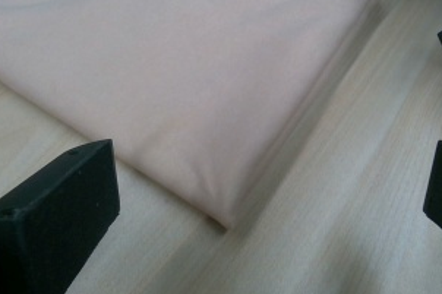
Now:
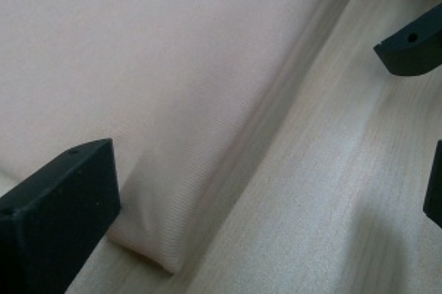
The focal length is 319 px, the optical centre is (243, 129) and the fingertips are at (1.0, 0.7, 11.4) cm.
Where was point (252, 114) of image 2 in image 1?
[294, 113]
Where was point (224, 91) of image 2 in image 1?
[272, 93]
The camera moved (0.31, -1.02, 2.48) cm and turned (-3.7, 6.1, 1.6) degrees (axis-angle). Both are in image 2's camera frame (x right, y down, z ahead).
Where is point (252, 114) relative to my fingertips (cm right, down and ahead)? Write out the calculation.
In image 1: (294, 113)
Lens distortion: small
Corrected for the turn = (294, 113) rotated by (3.7, -6.1, -1.6) degrees = (259, 92)
Parallax in y = 92 - 114 = -22 px
Pixels from centre = 92 - 129 = -37 px
Depth = (focal length · move down - pixels from centre · move ahead) / parallax = (319 · (-1.02) - (-37) · 2.48) / (-22) = (-325.38 - (-91.76)) / (-22) = -233.62 / (-22) = 10.6 cm
Right of the camera = (x - centre x) · depth / focal length = (252 - 243) · 10.6 / 319 = 0.3 cm
Down from the camera = (y - centre y) · depth / focal length = (114 - 129) · 10.6 / 319 = -0.5 cm
Offset = (right, down, depth) - fingertips = (0.3, -0.5, 10.6) - (1.0, 0.7, 11.4) = (-0.7, -1.2, -0.8) cm
If I closed now, would that point be between the fingertips? maybe
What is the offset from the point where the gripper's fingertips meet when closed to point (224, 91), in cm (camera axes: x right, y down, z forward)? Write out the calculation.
In image 1: (272, 93)
Lens distortion: small
Corrected for the turn = (272, 93) rotated by (3.7, -6.1, -1.6) degrees = (237, 72)
Parallax in y = 72 - 91 = -19 px
Pixels from centre = 72 - 129 = -57 px
Depth = (focal length · move down - pixels from centre · move ahead) / parallax = (319 · (-1.02) - (-57) · 2.48) / (-19) = (-325.38 - (-141.36)) / (-19) = -184.02 / (-19) = 9.7 cm
Right of the camera = (x - centre x) · depth / focal length = (224 - 243) · 9.7 / 319 = -0.6 cm
Down from the camera = (y - centre y) · depth / focal length = (91 - 129) · 9.7 / 319 = -1.2 cm
Offset = (right, down, depth) - fingertips = (-0.6, -1.2, 9.7) - (1.0, 0.7, 11.4) = (-1.6, -1.9, -1.7) cm
If I closed now, would that point be between the fingertips? no
